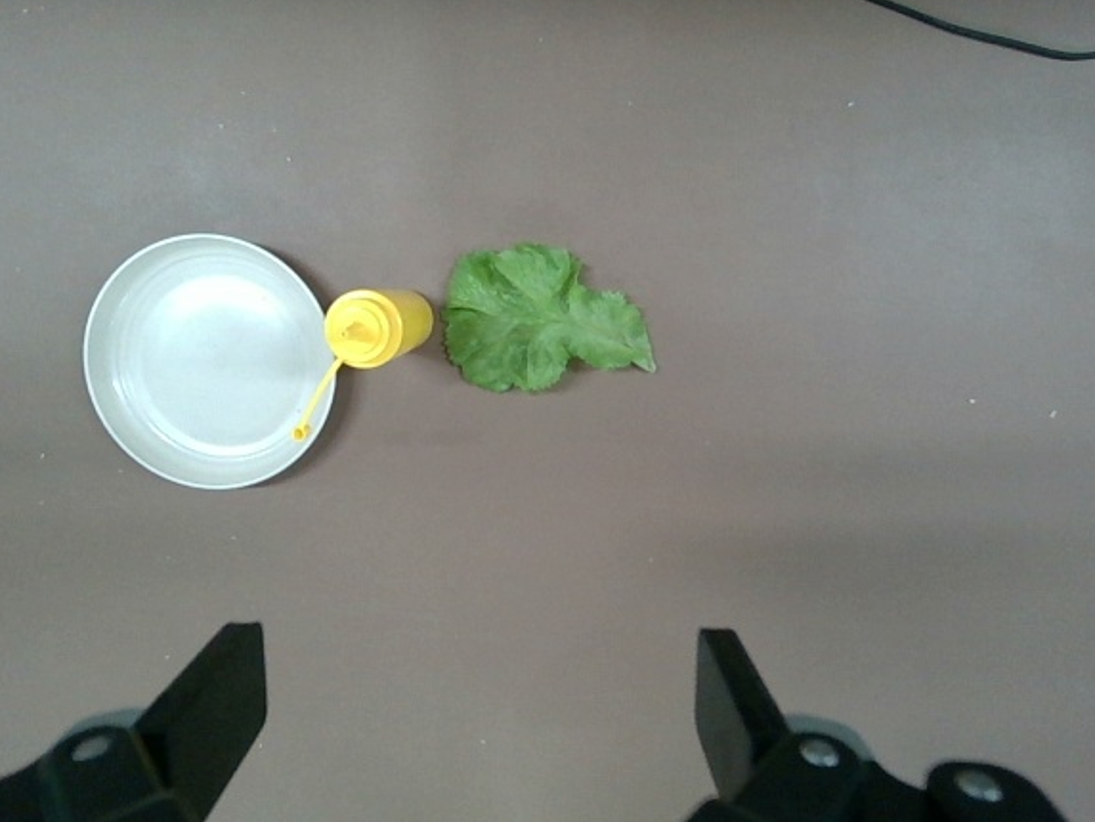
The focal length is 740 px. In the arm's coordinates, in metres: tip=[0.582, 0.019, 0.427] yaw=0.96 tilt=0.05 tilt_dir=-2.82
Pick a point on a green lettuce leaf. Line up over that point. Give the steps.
Green lettuce leaf: pixel (520, 316)
Spot straight below the gripper: (538, 404)
Gap right in the image ≈ -0.012 m
Gap up in the image ≈ 0.070 m
Image right, in the arm's axes = (cos(yaw), sin(yaw)) = (cos(0.96), sin(0.96)) = (0.574, 0.819)
Image up, in the arm's axes = (-sin(yaw), cos(yaw)) = (-0.819, 0.574)
Move = gap right × image right + gap up × image up = -0.012 × (0.574, 0.819) + 0.070 × (-0.819, 0.574) = (-0.064, 0.030) m
Goal = tip + move = (0.582, 0.019) + (-0.064, 0.030) = (0.518, 0.049) m
Distance to move = √((-0.064)² + 0.030²) = 0.071 m
Lined up before moving (within 0.02 m)? 0.071 ≥ 0.02, so no
